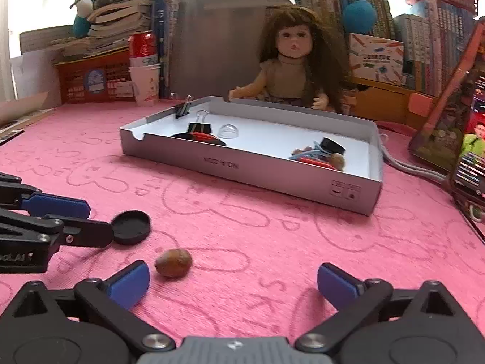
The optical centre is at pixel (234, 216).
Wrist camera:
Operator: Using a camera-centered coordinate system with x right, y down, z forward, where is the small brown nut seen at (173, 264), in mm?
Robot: (-38, 41, 159)
